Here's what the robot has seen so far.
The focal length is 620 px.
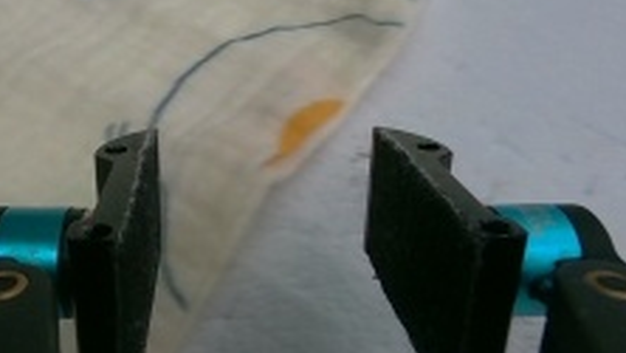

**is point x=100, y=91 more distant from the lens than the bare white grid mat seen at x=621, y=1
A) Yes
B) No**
B

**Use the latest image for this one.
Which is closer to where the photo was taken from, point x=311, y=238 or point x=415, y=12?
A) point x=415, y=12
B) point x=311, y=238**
B

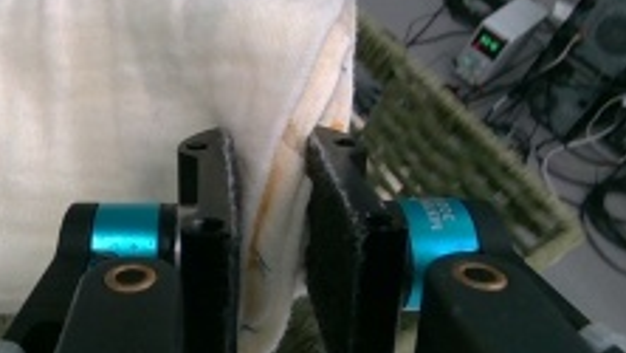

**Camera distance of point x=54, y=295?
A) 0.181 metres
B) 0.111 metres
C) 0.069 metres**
C

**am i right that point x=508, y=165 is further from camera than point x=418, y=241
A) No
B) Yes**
B

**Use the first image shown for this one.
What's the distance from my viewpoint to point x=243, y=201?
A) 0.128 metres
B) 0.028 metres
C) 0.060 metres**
A

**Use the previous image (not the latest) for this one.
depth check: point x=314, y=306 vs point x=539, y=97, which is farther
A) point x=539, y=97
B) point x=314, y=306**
A

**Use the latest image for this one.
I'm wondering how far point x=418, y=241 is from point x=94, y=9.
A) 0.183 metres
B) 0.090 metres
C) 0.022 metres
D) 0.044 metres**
B

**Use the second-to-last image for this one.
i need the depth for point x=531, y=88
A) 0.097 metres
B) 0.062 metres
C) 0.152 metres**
C

